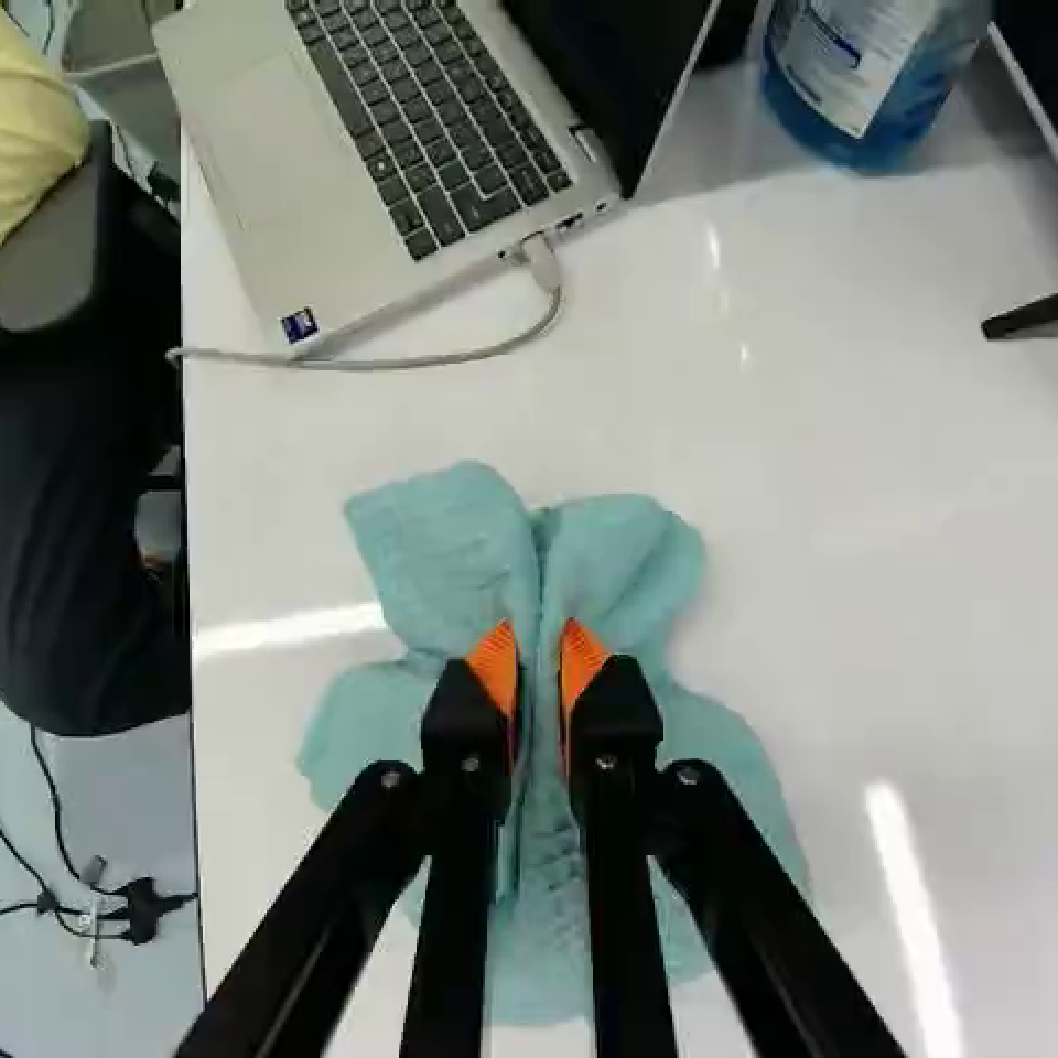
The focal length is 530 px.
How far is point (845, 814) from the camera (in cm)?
23.2
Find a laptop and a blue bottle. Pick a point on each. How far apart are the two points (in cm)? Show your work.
Laptop: at (384, 144), depth: about 32.3 cm
Blue bottle: at (858, 71), depth: about 25.8 cm
Difference across the image: about 25.6 cm
Depth difference = 32.3 - 25.8 = 6.5 cm
Distance = sqrt(difference across the image^2 + depth difference^2) = sqrt(25.6^2 + 6.5^2) = 26.4 cm
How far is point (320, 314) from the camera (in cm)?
30.0
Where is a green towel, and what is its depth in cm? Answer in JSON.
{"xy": [457, 556], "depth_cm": 19.8}
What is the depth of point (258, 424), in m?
0.300
